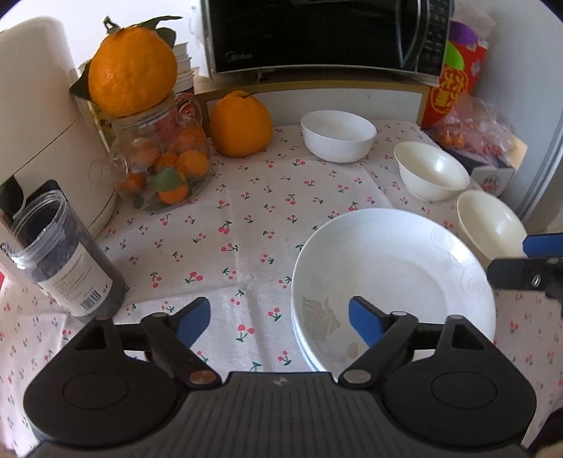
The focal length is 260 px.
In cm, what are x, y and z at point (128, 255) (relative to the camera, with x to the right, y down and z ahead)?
(-17.0, 1.8, 26.2)

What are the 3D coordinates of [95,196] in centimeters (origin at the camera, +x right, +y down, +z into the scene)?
(-22.0, -5.2, 25.6)

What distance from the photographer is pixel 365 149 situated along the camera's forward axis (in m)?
0.344

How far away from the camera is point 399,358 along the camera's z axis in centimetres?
7.3

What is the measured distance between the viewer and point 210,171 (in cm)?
35.4

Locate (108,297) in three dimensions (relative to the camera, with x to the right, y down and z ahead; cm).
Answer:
(-16.0, 5.5, 20.5)

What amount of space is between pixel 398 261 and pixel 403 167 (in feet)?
0.440

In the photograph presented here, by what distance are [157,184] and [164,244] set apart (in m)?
0.072

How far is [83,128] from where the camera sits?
0.722 feet

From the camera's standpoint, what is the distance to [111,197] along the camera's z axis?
291 mm

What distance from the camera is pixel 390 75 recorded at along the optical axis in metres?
0.471

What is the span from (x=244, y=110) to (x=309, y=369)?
319 millimetres

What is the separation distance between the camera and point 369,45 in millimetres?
342

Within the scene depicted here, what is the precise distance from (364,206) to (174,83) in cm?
26.5

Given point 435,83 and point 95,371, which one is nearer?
point 95,371

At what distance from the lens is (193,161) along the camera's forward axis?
1.014 feet

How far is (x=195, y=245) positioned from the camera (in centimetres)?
27.0

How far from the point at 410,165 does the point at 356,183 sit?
3.81 inches

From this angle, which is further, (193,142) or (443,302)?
(193,142)

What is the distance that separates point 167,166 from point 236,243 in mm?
130

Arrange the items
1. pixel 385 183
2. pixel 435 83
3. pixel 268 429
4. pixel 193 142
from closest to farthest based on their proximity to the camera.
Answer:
pixel 268 429
pixel 193 142
pixel 385 183
pixel 435 83

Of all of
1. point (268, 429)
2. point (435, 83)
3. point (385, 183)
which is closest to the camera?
point (268, 429)

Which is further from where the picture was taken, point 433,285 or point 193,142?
point 193,142
